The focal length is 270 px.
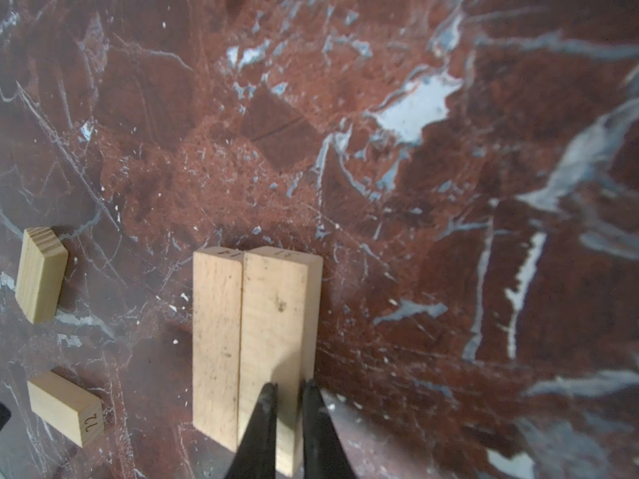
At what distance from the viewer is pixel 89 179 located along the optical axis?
145 millimetres

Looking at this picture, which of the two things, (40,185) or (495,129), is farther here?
(40,185)

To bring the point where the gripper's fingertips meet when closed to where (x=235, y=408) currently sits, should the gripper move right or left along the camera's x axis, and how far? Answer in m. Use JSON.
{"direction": "left", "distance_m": 0.020}

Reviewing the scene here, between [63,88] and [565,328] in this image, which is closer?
[565,328]

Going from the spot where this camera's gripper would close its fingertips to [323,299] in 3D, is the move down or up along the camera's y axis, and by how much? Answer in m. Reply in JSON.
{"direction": "up", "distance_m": 0.030}

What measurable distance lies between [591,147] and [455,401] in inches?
2.83

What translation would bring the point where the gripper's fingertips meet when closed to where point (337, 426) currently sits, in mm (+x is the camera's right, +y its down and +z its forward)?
(19, 15, 11)

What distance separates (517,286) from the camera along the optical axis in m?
0.079

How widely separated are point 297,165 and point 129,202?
102 mm

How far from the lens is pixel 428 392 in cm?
9.1

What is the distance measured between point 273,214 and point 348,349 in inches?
2.12

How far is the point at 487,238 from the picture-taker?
8.1cm

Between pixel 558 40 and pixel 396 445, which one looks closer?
pixel 558 40

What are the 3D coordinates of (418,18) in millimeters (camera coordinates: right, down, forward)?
(27, -58, 80)

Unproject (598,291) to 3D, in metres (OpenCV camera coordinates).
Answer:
(0.067, 0.012, 0.074)

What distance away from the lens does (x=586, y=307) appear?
0.075m

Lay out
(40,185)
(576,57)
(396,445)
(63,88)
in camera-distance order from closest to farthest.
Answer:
(576,57)
(396,445)
(63,88)
(40,185)

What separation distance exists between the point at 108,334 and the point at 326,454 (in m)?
0.164

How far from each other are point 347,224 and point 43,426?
1.079 feet

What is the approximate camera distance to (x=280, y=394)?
0.094 m

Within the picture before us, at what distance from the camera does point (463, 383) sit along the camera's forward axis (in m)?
0.087

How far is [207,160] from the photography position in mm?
112

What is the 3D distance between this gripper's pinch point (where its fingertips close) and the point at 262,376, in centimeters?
1.0

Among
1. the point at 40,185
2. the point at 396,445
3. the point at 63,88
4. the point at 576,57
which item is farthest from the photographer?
the point at 40,185

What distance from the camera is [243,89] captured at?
102mm

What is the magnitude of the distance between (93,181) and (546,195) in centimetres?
20.3

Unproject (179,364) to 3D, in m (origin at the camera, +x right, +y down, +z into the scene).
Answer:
(-0.074, 0.062, 0.134)
